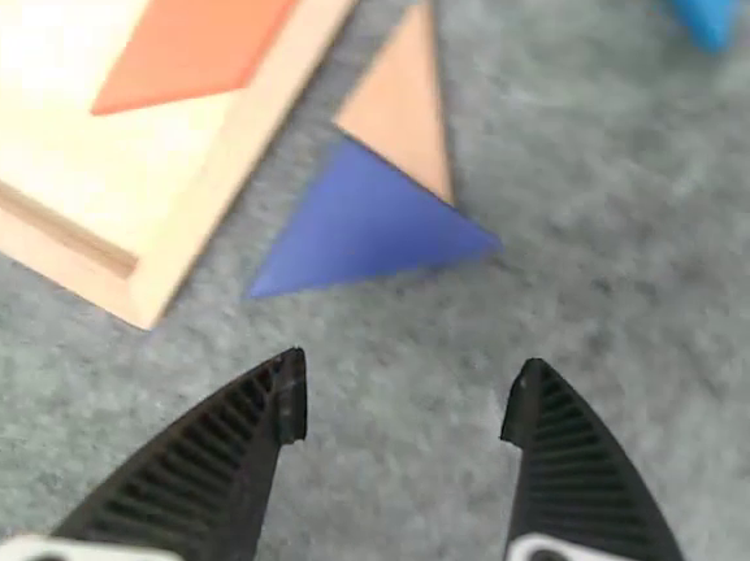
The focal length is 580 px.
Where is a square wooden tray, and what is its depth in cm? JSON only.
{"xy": [24, 243], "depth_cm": 13.7}
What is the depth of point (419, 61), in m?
0.133
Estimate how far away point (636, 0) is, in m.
0.141
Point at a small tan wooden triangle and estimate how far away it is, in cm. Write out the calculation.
Location: (403, 101)
Edges: (338, 112), (442, 99)
Size in the image = sqrt((442 - 338)^2 + (112 - 99)^2) = 105 px
Actual size ≈ 2.4 cm
Distance = focal length * actual size / size in the image = 580 * 2.4 / 105 = 13.3 cm
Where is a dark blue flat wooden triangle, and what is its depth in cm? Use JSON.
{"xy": [360, 224], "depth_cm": 14.3}
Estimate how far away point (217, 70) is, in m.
0.130
